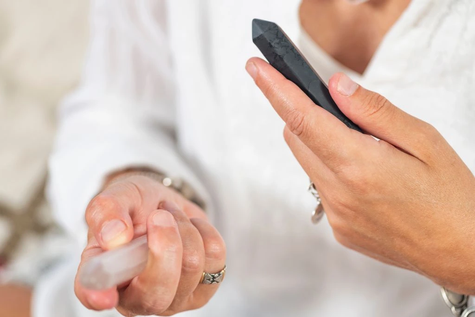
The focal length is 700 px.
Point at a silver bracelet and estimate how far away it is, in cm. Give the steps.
Position in the image: (167, 183)
Edges: (124, 170), (205, 204)
Size in pixels = sqrt((205 - 124)^2 + (204 - 170)^2) = 88 px
True size ≈ 5.4 cm
Distance = focal length * true size / size in pixels = 700 * 5.4 / 88 = 43.0 cm
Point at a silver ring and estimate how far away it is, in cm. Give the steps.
Position in the image: (318, 206)
Edges: (312, 181), (318, 222)
Size in pixels = sqrt((318 - 312)^2 + (222 - 181)^2) = 41 px
True size ≈ 2.1 cm
Distance = focal length * true size / size in pixels = 700 * 2.1 / 41 = 35.9 cm
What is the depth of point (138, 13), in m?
0.46
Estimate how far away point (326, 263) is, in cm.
44.5
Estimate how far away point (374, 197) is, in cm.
30.1
